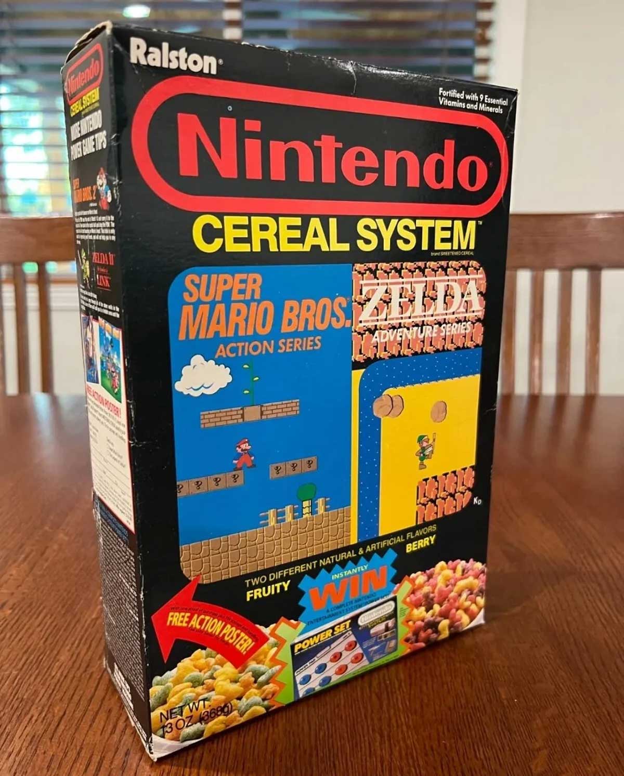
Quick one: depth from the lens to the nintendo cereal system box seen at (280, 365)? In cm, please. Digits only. 44.8
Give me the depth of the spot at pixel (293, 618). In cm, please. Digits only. 47.6
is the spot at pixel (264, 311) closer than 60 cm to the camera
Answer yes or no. Yes.
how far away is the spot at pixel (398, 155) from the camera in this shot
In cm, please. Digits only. 46.2
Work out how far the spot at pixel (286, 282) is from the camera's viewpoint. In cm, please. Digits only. 44.3
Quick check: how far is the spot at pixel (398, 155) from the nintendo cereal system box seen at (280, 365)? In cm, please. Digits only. 10.9
